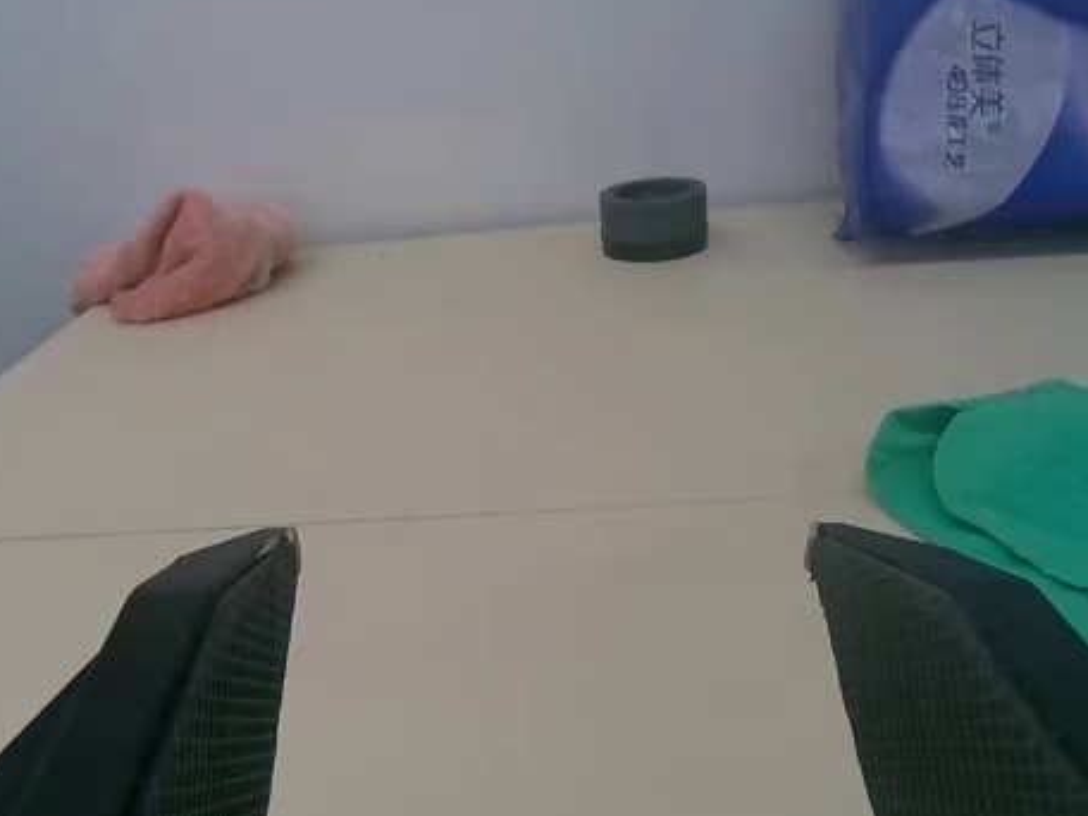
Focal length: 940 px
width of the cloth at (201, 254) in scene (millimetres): 70
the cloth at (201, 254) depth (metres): 0.568
